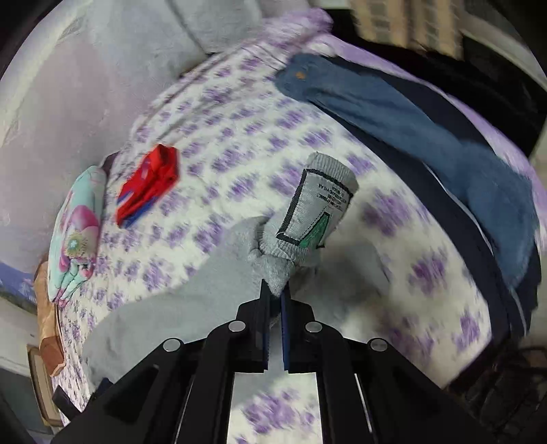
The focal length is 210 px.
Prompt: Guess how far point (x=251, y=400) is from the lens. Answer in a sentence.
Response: The z-distance from the camera to point (x=251, y=400) is 20.5 cm.

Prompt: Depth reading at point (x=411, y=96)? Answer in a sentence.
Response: Point (x=411, y=96) lies at roughly 26.5 cm from the camera.

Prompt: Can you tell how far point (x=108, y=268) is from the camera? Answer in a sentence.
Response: The depth of point (x=108, y=268) is 42.4 cm.

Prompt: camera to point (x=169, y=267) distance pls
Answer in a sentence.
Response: The depth at point (x=169, y=267) is 34.4 cm.

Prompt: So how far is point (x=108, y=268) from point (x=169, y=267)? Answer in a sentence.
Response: Point (x=169, y=267) lies at a distance from point (x=108, y=268) of about 26.7 cm.

